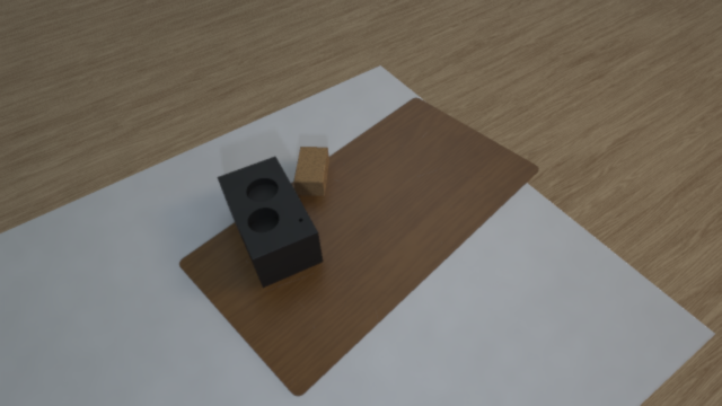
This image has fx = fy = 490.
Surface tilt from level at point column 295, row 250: 90 degrees
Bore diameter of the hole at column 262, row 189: 1.4 inches
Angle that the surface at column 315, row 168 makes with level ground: 0 degrees
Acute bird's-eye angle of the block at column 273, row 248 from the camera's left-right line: 63 degrees
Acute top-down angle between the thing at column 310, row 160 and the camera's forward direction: 6 degrees
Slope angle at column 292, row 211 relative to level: 0 degrees
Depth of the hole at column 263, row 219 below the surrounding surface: 0.6 inches
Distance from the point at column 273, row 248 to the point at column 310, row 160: 6.4 inches
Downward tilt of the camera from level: 50 degrees
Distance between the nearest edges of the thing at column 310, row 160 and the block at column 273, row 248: 0.4 inches
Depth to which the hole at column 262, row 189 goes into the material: 0.4 inches
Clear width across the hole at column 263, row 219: 1.4 inches
